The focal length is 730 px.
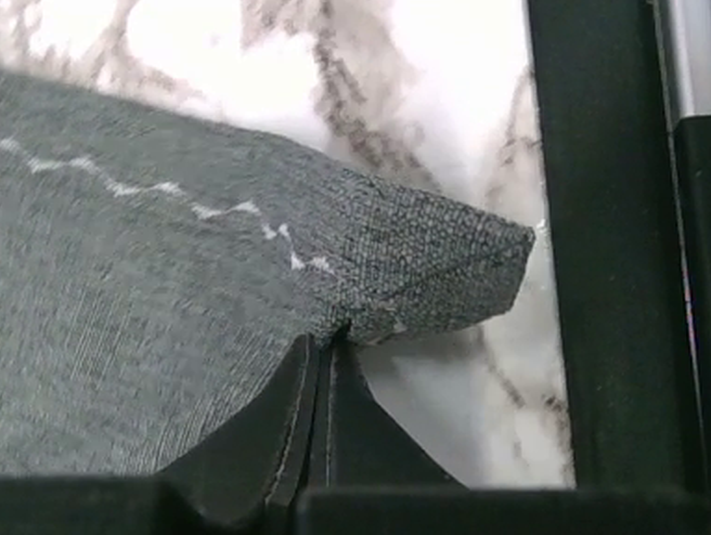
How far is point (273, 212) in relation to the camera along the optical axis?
0.17m

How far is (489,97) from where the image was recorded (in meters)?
0.17

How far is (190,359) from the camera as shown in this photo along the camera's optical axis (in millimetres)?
167

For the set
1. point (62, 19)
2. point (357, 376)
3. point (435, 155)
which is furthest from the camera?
point (62, 19)

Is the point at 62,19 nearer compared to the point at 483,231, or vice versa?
the point at 483,231

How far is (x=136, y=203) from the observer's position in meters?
0.18

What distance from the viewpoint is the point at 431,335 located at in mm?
159

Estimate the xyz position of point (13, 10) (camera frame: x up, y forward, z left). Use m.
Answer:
(0.071, 0.199, 0.094)

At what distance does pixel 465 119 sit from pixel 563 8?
38mm

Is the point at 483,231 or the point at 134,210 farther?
the point at 134,210

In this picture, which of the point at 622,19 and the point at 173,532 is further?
the point at 622,19

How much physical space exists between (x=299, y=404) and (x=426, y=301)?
2.01 inches

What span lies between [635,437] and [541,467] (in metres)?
0.02

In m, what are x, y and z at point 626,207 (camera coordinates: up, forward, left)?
(0.014, 0.162, -0.061)

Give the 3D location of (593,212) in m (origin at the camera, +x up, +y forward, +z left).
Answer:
(0.012, 0.163, -0.053)

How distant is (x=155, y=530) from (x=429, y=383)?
0.405 ft

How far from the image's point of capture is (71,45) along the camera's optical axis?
193 millimetres

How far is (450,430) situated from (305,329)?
3.8 centimetres

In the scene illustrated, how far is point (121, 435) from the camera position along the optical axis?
0.17 meters

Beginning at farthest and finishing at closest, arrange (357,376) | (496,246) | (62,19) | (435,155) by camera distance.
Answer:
(62,19)
(435,155)
(496,246)
(357,376)

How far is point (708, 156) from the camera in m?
0.15

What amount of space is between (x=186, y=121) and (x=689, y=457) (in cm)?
13.7

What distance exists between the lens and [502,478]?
152mm
